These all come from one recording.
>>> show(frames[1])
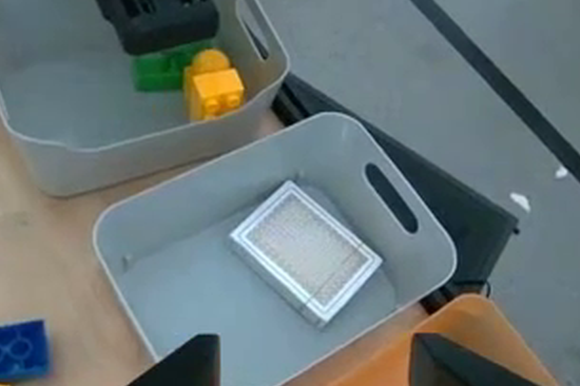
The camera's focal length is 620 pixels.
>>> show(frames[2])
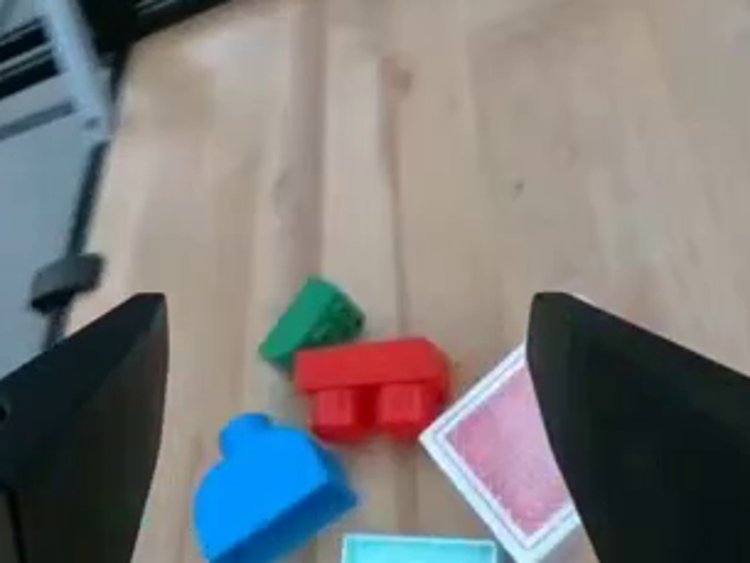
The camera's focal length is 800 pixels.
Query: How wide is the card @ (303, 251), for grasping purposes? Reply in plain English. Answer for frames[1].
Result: Measured across, the card @ (303, 251) comes to 9.1 centimeters.
